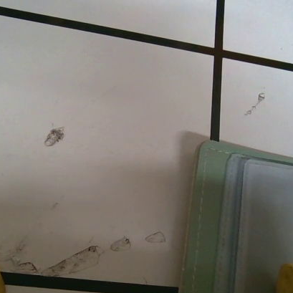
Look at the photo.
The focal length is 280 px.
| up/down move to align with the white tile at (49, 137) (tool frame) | 3.8 cm up |
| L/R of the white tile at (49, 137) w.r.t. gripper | Left |
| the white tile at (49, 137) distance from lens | 10.5 cm |
